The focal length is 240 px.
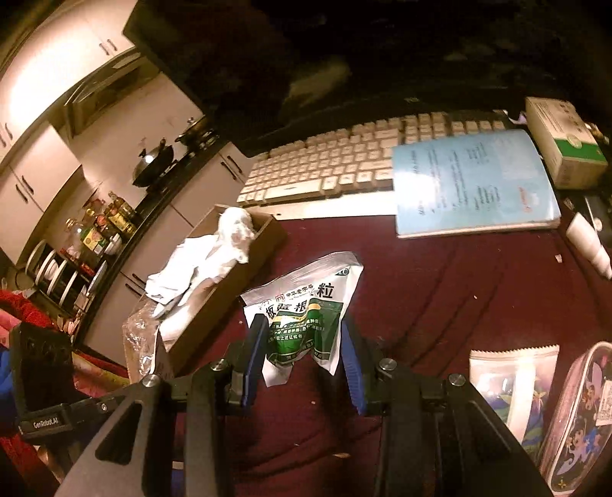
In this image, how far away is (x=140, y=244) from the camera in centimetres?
78.8

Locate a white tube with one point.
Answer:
(589, 245)

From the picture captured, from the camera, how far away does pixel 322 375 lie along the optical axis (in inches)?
6.18

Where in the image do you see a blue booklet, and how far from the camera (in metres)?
(474, 180), 0.165 metres

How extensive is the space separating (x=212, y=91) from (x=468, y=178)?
40.2 centimetres

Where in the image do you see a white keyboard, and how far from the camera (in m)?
(344, 161), 0.276 m

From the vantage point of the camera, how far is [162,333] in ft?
0.788

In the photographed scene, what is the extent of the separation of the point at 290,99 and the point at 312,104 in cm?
3.4

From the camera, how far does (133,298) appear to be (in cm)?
76.6

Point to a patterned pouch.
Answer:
(581, 421)

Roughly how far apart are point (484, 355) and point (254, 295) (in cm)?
15.3

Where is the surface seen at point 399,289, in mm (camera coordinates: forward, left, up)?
(170, -72, -23)

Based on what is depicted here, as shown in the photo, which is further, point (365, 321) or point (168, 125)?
point (168, 125)

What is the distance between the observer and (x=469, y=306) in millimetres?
131

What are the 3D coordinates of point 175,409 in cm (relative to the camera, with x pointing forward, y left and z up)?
(6.4, 4.8, -5.5)

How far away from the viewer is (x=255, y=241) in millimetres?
258

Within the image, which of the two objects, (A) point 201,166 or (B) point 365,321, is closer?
(B) point 365,321

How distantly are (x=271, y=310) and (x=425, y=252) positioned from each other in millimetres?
132

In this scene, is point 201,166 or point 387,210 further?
point 201,166

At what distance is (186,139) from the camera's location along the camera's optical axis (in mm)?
1131

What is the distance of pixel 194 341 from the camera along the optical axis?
0.231 m

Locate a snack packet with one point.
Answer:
(513, 382)
